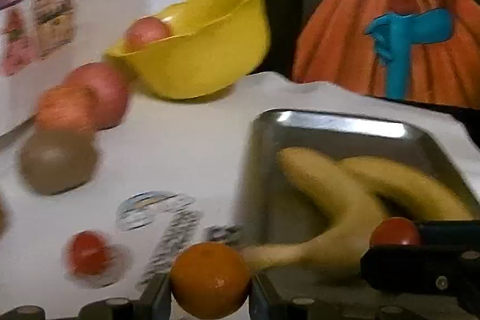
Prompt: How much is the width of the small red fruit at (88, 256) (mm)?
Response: Around 24 mm

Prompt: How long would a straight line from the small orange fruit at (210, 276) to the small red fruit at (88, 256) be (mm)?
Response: Around 98 mm

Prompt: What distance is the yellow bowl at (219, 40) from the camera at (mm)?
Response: Around 424 mm

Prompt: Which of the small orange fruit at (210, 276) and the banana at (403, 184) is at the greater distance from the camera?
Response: The banana

